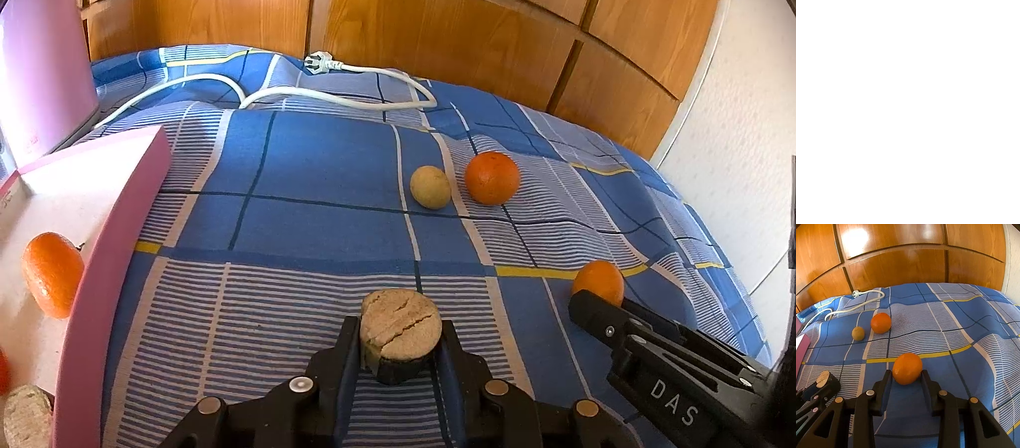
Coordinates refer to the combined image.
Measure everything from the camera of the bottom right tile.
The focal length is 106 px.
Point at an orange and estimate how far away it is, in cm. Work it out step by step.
Location: (907, 368)
Edge pixels: (900, 384), (914, 353)
Apparent size = √((914 - 900)² + (384 - 353)²) = 34 px
Real size ≈ 3.8 cm
Depth = focal length × real size / apparent size = 106 × 3.8 / 34 = 11.8 cm
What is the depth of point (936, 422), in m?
0.087
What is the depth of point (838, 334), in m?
0.209
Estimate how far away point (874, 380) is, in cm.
13.3
